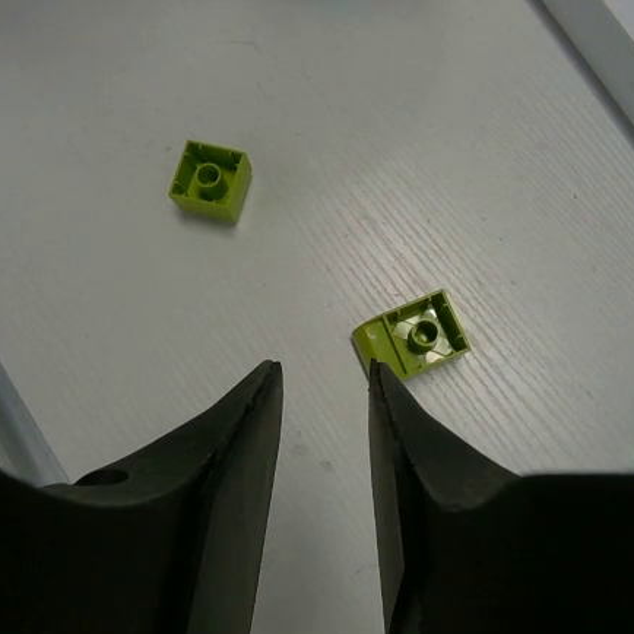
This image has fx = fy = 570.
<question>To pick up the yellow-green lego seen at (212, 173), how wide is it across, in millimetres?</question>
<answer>36 mm</answer>
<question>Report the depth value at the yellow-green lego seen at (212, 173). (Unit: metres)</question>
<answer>0.293 m</answer>
